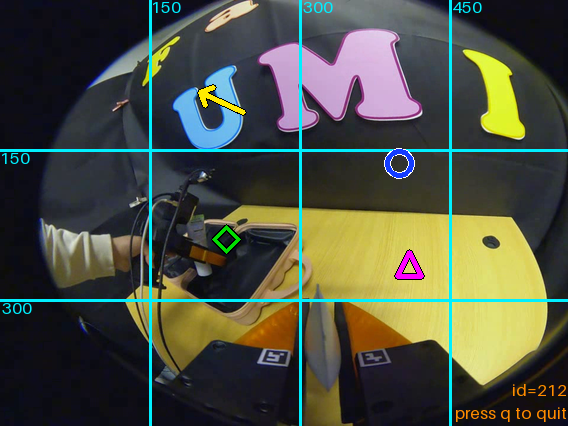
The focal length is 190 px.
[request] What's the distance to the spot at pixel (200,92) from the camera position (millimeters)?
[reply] About 466 millimeters.
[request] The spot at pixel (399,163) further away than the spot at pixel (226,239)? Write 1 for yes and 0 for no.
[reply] 0
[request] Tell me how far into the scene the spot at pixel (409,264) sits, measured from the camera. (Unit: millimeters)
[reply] About 334 millimeters.
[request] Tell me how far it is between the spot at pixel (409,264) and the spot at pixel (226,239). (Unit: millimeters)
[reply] About 478 millimeters.
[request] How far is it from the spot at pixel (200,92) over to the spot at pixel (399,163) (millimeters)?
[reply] About 660 millimeters.
